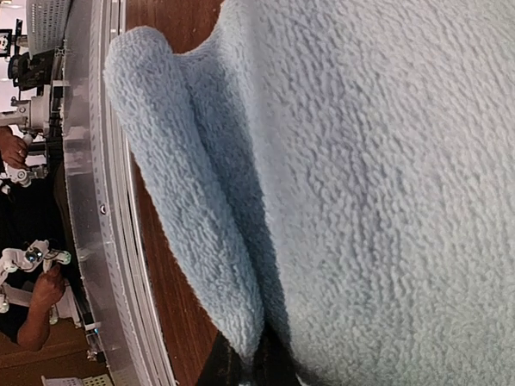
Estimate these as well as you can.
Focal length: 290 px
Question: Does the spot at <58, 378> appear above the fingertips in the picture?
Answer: No.

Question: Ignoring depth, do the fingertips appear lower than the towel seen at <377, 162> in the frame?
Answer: Yes.

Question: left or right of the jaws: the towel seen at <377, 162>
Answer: My answer: right.

